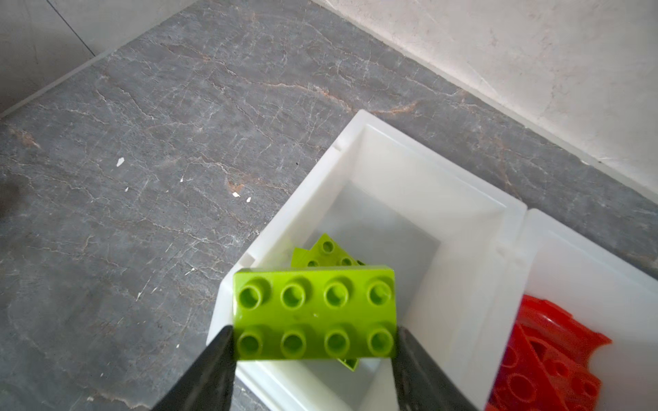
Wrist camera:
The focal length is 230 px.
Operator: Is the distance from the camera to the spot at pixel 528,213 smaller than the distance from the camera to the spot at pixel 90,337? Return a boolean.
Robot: true
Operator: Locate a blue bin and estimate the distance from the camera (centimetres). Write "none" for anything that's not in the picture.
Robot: none
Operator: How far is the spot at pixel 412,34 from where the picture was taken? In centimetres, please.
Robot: approximately 29.7cm
